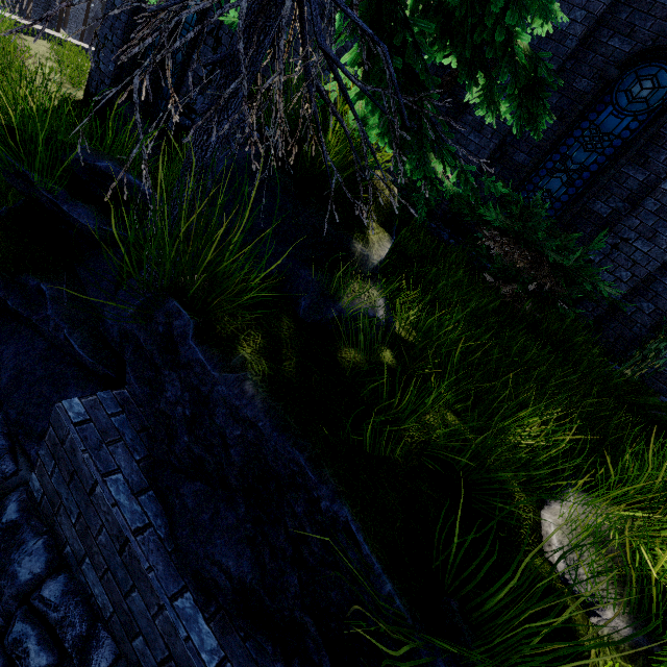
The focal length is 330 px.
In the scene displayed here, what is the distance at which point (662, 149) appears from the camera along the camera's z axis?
234 inches

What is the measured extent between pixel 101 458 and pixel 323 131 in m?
3.28

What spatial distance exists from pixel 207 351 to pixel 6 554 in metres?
2.00

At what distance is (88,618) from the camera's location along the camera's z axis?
6.70 feet

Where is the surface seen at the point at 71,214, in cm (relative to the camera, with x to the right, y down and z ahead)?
(-282, -128, 358)

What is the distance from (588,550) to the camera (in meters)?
2.07

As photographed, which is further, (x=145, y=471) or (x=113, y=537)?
(x=145, y=471)

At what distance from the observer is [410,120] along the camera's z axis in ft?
8.24

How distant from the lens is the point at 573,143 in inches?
259

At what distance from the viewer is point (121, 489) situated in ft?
6.19

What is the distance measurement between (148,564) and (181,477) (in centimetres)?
42

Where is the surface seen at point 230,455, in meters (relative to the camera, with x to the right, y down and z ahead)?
(-0.56, 0.67, 1.81)

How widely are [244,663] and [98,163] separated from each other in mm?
4683

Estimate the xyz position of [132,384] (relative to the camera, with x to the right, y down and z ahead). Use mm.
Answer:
(-1238, 312, 2059)

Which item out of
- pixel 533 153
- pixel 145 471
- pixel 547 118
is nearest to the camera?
pixel 145 471

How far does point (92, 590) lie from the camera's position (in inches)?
80.7

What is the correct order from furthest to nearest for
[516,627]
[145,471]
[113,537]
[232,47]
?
[232,47]
[145,471]
[113,537]
[516,627]

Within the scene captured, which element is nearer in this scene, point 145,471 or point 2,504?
point 145,471

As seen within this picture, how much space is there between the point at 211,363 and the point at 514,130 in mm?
3499

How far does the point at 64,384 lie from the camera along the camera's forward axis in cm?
297

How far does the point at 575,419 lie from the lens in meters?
3.04

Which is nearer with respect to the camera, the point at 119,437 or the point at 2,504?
the point at 119,437

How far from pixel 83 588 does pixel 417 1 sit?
489cm
